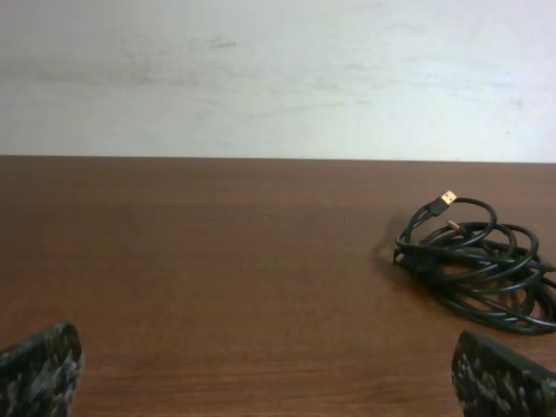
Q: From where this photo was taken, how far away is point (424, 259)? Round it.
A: 37cm
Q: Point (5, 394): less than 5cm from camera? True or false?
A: False
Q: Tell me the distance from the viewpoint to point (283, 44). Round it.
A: 55cm
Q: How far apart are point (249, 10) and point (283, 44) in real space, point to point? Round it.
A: 6cm
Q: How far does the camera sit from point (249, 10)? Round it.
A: 52cm
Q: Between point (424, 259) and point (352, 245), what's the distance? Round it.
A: 8cm
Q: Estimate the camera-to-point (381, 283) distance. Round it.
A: 38cm
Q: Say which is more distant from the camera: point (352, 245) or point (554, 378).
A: Point (352, 245)
